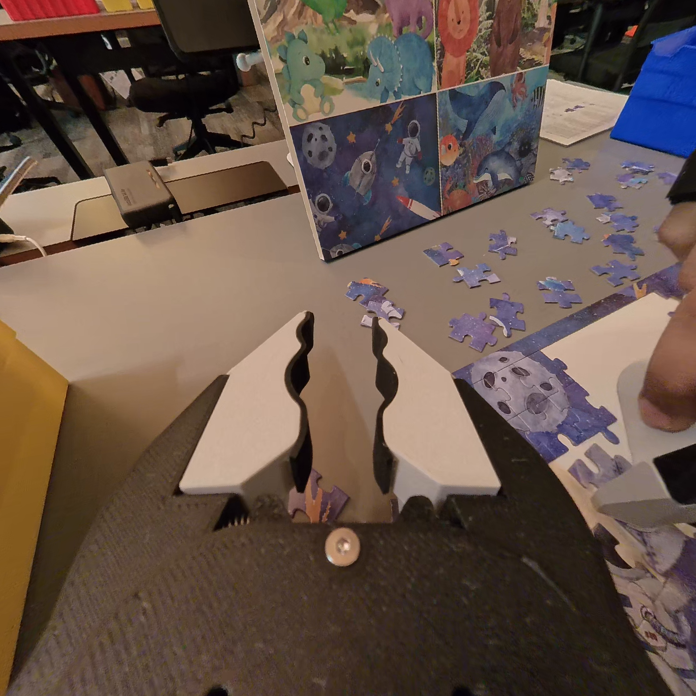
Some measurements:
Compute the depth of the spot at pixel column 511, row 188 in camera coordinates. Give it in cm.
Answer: About 36.0 centimeters
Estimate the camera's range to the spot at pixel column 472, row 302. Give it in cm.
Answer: About 25.7 centimeters
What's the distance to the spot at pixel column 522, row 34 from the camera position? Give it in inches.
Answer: About 11.2 inches
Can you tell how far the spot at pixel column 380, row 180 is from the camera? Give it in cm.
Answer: About 28.0 centimeters
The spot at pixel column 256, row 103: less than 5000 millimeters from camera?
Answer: Yes
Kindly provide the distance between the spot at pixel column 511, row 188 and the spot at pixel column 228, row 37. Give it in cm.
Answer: About 32.5 centimeters
